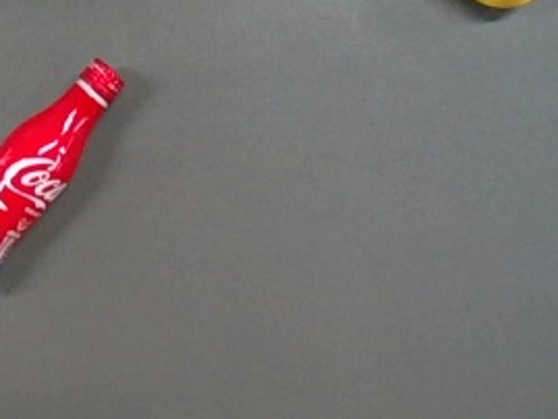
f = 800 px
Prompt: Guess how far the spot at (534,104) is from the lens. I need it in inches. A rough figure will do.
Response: approximately 25 in

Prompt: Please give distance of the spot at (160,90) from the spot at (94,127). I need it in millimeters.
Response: approximately 60 mm

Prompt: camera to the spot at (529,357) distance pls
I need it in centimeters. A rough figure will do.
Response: approximately 65 cm

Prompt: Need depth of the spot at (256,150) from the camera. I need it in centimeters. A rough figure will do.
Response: approximately 60 cm

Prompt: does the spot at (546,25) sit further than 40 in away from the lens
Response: no

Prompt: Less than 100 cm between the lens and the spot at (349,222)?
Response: yes

